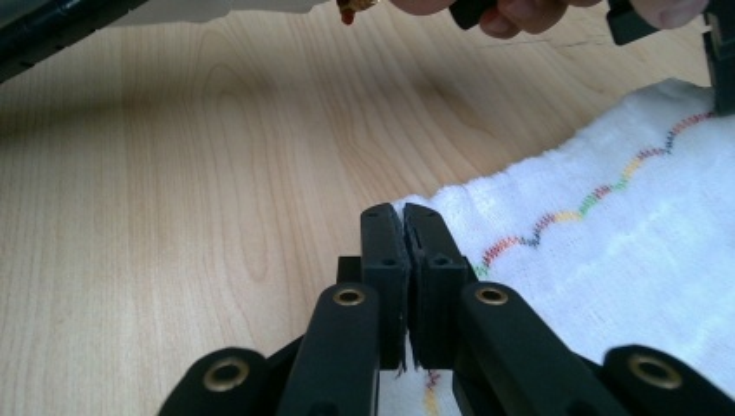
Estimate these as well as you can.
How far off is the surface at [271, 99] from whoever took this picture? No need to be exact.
196 millimetres

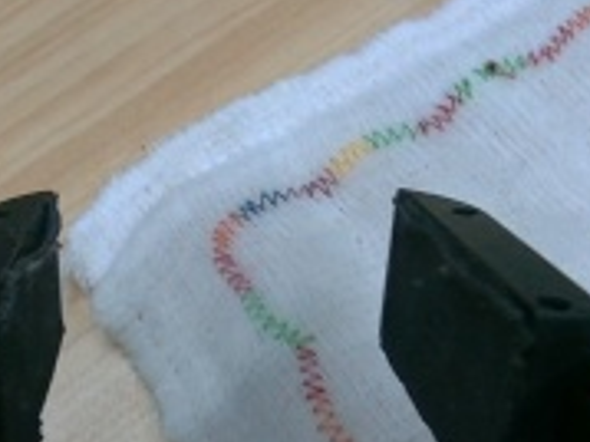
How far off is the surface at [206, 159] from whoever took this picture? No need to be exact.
164 millimetres

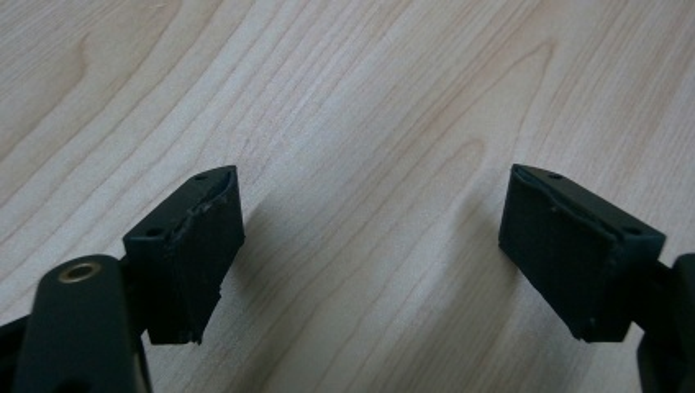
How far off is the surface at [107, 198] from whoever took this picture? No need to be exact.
108 millimetres

